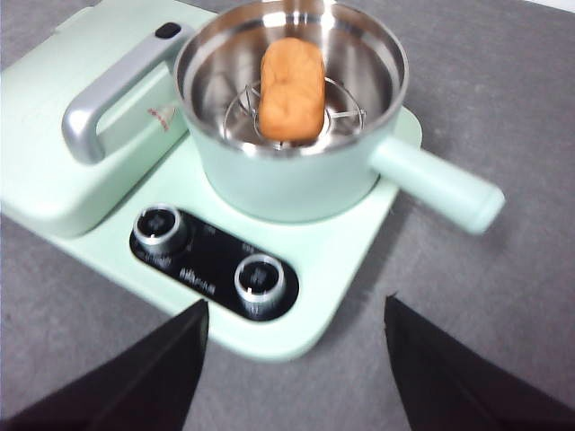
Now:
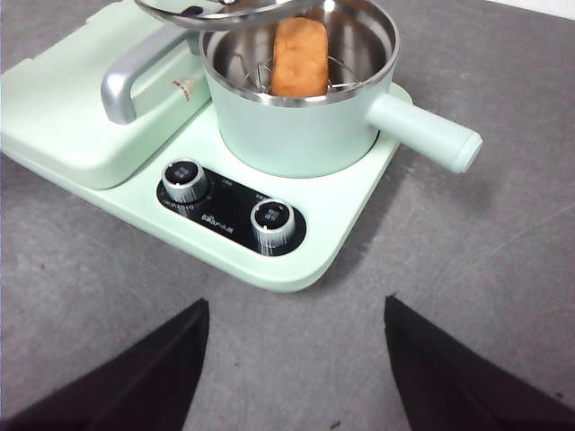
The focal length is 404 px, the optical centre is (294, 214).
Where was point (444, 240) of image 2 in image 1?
[454, 288]
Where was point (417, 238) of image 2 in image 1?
[424, 285]
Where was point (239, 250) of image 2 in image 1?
[221, 316]
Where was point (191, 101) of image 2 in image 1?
[170, 130]
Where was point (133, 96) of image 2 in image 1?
[100, 131]
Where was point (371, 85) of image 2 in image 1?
[374, 131]
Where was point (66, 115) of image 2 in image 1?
[27, 152]
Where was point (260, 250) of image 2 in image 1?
[246, 314]
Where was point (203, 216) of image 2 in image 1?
[182, 271]
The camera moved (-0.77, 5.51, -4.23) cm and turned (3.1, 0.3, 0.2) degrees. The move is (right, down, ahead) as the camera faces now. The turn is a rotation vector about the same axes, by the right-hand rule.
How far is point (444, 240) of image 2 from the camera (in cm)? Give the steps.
Match in image 1: (454, 288)
Lens distortion: small
Corrected for the turn = (454, 288) rotated by (-3.1, -0.3, -0.2) degrees = (454, 310)
Disparity in y = 310 - 240 = 70 px
Pixels from centre = 310 - 214 = 96 px
Depth = (focal length * move down - pixels from centre * move ahead) / disparity = (404 * 5.51 - 96 * (-4.23)) / 70 = (2226.04 - (-406.08)) / 70 = 2632.12 / 70 = 37.6 cm
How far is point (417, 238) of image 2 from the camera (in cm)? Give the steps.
Match in image 1: (424, 285)
Lens distortion: small
Corrected for the turn = (424, 285) rotated by (-3.1, -0.3, -0.2) degrees = (423, 307)
Disparity in y = 307 - 238 = 69 px
Pixels from centre = 307 - 214 = 93 px
Depth = (focal length * move down - pixels from centre * move ahead) / disparity = (404 * 5.51 - 93 * (-4.23)) / 69 = (2226.04 - (-393.39)) / 69 = 2619.43 / 69 = 38.0 cm
